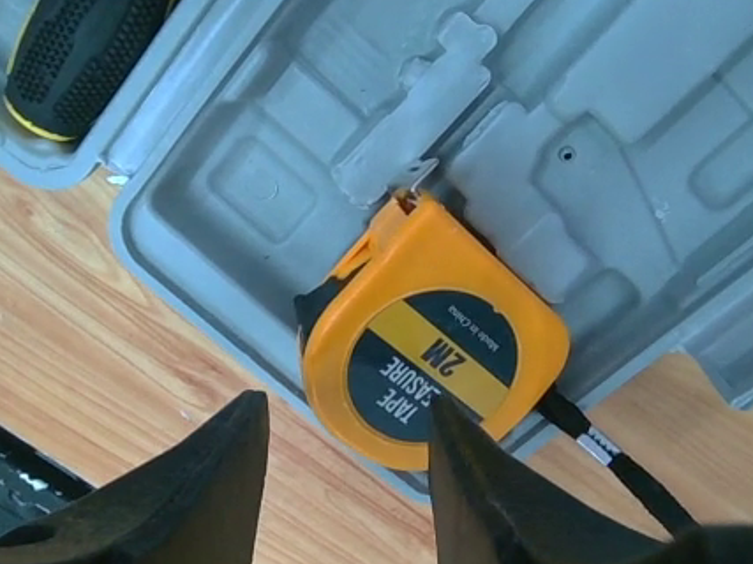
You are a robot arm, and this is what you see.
claw tip to the screwdriver near (101, 9) distance (millimetres):
98
